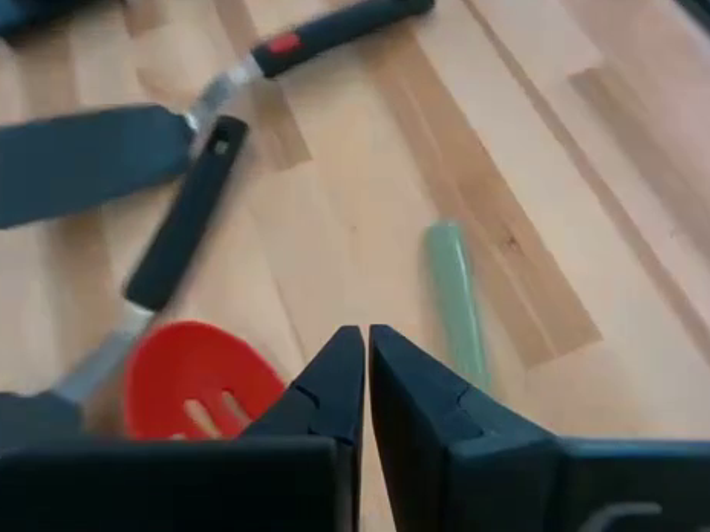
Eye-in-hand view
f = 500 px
**Question:** Please report the distance between the lens and the black utensil at (5,422). (Unit: centimeters) Round it.
**Answer:** 23cm

**Question:** What's the biggest dimension of the black handle at (158,274) (centimeters)? Round it.
**Answer:** 12cm

